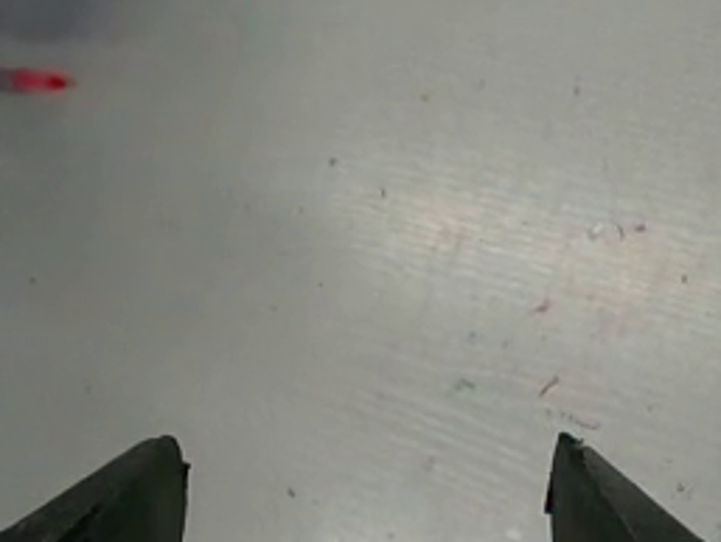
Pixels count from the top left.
Would you say pixel (517, 419) lies more than 70cm from where the camera is? Answer: nope
How far do you reckon pixel (475, 321) is from pixel (531, 178), in cm? Answer: 5.4cm
Determine whether pixel (531, 178) is located at a distance greater than 20cm from the camera. Answer: yep
Is pixel (514, 49) nearer than 20cm to the camera or not? Answer: nope
Say how far pixel (110, 327) is from pixel (514, 49). In cm, please. Answer: 20.1cm
Depth estimate for pixel (110, 327), please. In cm, please. Answer: 46.5cm
